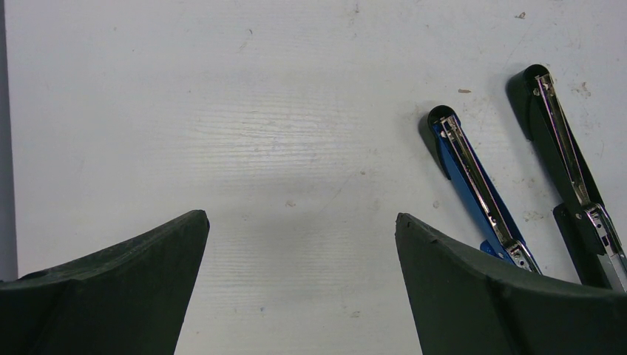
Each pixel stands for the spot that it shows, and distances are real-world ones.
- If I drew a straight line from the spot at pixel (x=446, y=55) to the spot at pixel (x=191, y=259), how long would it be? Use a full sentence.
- The spot at pixel (x=446, y=55) and the spot at pixel (x=191, y=259) are 11.2 in apart.
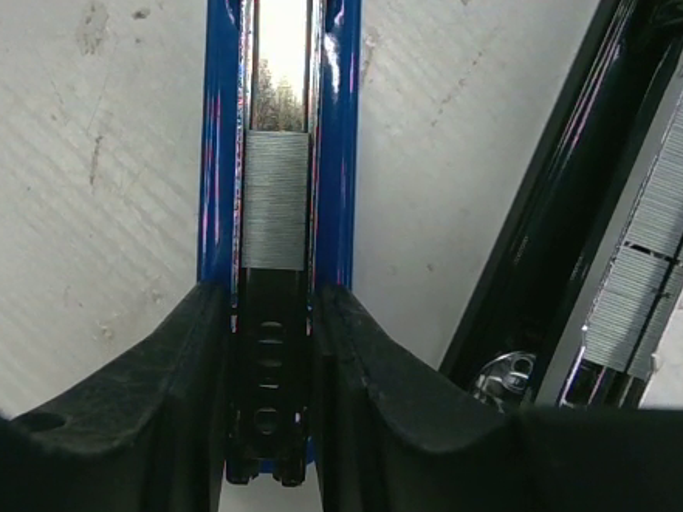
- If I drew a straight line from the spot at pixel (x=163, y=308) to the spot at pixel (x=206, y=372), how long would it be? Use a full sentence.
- The spot at pixel (x=163, y=308) and the spot at pixel (x=206, y=372) are 2.2 in apart.
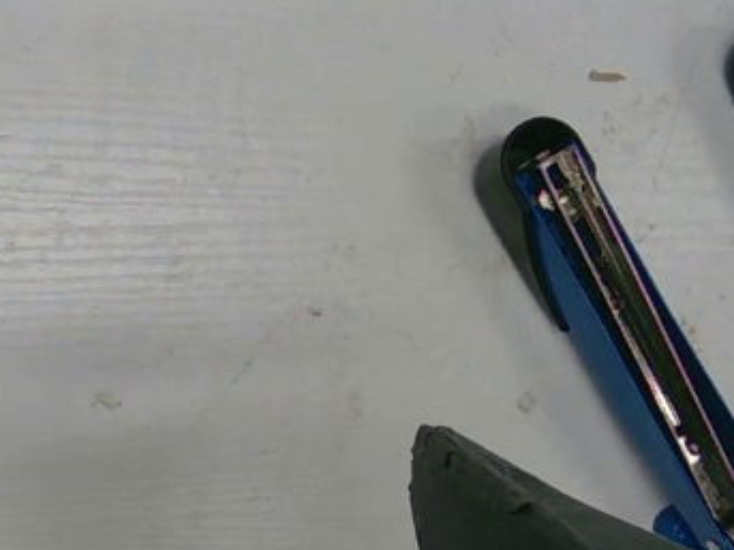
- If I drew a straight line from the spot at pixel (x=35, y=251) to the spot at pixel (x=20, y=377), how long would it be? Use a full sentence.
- The spot at pixel (x=35, y=251) and the spot at pixel (x=20, y=377) are 1.5 in apart.
